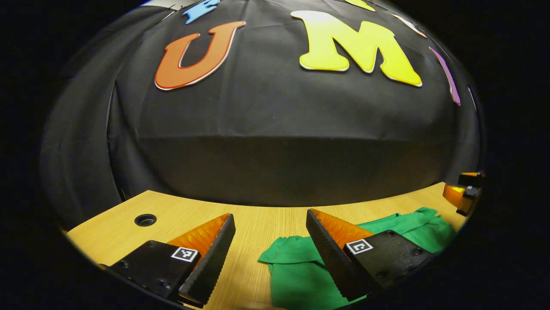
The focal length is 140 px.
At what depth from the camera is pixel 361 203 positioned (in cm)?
29.3

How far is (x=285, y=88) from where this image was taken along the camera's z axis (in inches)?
9.82

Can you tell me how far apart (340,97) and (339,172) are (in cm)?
18.4

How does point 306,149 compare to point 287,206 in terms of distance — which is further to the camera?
point 287,206

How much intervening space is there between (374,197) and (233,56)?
0.556 metres

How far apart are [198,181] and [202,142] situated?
11.2cm

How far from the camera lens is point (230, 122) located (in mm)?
260

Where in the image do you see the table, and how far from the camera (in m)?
(258, 219), 0.249 m

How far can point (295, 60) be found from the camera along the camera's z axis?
0.237 m

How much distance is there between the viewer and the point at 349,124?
0.245 m

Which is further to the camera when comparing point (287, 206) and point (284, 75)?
point (287, 206)

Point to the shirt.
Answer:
[300,275]

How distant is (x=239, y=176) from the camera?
0.952 feet

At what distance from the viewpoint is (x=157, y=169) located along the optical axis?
11.10 inches

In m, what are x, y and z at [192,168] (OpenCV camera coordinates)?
(-0.195, 0.031, 0.286)

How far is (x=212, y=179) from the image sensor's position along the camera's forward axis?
0.961 ft

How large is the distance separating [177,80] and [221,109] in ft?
0.603

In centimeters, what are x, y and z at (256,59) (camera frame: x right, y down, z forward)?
(-4.1, -25.2, 23.9)
